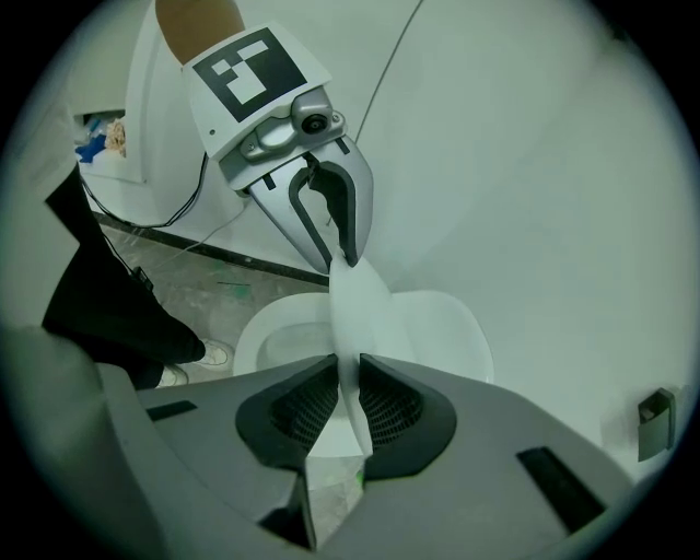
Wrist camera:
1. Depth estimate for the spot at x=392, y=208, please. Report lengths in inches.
Approximately 26 in.
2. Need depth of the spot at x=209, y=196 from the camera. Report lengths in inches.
Approximately 19 in.
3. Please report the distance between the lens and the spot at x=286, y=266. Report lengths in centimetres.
Approximately 82 cm.
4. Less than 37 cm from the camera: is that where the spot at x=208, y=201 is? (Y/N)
N.
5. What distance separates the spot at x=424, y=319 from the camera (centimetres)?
Approximately 46 cm.
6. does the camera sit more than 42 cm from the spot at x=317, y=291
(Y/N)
Y.
